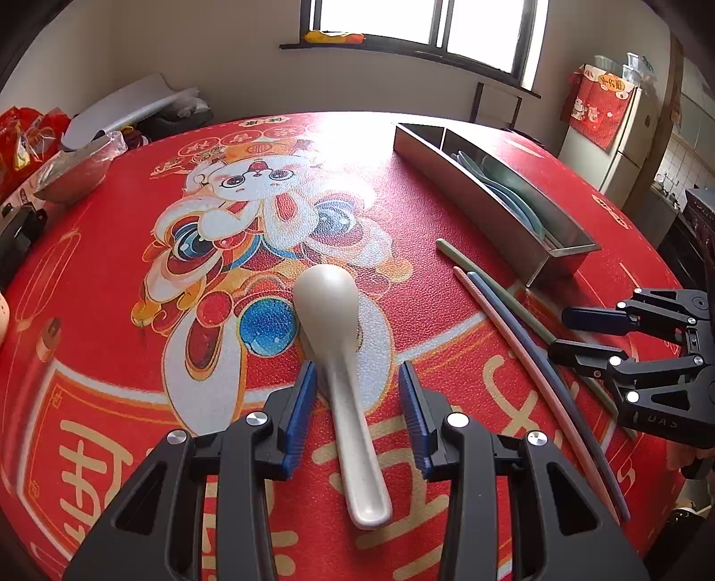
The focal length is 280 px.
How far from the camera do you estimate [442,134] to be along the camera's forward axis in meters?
0.340

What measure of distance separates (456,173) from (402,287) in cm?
14.1

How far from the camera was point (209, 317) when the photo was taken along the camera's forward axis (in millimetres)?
146

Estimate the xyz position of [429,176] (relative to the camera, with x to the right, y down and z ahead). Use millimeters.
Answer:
(82, -135, 279)

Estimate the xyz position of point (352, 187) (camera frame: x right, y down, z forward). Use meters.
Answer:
(-0.003, -0.108, 0.255)

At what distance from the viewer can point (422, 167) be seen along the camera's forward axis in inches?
11.29

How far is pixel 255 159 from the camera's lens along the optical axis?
29.7 centimetres

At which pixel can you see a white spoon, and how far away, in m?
(339,358), 0.129 m

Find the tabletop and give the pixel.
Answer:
[111,348]

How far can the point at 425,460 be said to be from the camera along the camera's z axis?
0.067 metres

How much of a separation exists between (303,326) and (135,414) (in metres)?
0.109

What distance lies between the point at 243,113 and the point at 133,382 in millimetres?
1239

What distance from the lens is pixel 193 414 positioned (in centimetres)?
10.9

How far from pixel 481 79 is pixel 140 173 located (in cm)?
161.1

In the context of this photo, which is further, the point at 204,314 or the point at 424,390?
the point at 204,314

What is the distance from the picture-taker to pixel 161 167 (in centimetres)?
29.6

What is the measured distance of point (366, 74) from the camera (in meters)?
0.948

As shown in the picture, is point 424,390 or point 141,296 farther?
point 141,296
